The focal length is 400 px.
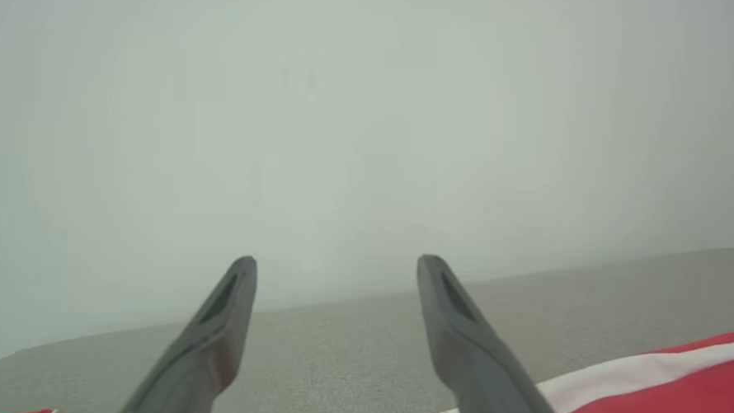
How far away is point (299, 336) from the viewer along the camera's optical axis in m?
0.40

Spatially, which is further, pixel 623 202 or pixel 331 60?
pixel 623 202

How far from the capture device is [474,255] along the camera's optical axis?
677mm

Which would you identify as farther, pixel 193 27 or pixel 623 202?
pixel 623 202

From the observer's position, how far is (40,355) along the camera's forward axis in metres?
0.40

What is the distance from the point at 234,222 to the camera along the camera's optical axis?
0.57 meters

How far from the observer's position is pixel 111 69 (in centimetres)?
49.0

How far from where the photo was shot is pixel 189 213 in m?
0.55

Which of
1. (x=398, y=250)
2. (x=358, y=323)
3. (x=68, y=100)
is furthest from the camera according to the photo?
(x=398, y=250)

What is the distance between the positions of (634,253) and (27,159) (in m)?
0.97

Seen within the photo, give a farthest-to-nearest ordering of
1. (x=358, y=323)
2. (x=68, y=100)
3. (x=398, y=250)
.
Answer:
(x=398, y=250)
(x=68, y=100)
(x=358, y=323)

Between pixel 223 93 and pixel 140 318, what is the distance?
35.6 cm

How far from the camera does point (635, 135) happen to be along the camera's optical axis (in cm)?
68.8

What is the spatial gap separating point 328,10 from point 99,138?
13.26 inches

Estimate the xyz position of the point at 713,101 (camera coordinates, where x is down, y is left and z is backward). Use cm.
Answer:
(-17.0, -56.4, -70.7)

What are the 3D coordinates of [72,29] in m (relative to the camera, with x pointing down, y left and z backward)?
(-0.214, 0.351, -0.471)

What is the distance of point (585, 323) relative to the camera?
1.368 feet

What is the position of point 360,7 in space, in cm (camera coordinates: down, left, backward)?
(-25.1, 0.9, -54.4)

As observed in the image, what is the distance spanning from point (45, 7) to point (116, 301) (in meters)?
0.39

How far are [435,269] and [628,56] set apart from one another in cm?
70.1

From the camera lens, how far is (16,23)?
454 millimetres

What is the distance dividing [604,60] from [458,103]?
0.767ft

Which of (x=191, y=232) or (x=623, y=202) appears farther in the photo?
(x=623, y=202)
